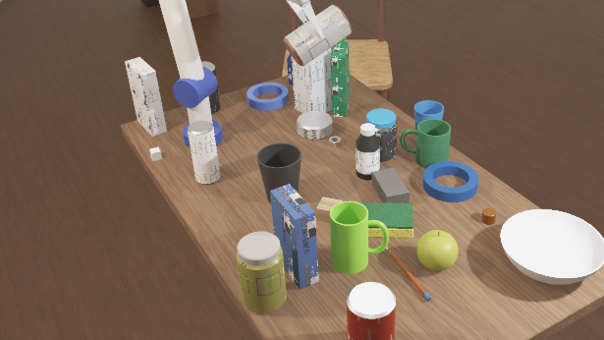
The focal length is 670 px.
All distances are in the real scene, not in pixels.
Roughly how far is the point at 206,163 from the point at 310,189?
225 mm

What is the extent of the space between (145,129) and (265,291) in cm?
69.4

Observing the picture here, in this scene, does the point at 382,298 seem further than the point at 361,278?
No

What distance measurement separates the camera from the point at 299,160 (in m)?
1.324

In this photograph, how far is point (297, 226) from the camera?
1100mm

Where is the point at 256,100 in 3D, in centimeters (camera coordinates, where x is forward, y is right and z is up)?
(169.1, -11.4, 17.4)

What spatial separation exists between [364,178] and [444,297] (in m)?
0.364

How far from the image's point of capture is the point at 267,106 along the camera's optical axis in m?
1.689

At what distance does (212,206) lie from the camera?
1387mm

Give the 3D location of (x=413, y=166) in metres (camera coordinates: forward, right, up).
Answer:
(1.466, 0.246, 0.007)

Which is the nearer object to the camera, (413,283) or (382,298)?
(382,298)

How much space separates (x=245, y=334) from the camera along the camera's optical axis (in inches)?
86.44

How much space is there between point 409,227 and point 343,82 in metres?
0.474

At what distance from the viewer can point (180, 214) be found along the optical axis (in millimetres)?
1375

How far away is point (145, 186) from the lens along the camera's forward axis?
2.890 metres

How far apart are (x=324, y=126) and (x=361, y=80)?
1.091m

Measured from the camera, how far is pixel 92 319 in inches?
90.02

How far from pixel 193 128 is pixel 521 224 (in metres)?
0.672

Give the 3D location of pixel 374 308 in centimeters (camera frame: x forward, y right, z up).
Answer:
(99.1, 10.7, -20.3)

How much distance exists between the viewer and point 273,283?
1.105m
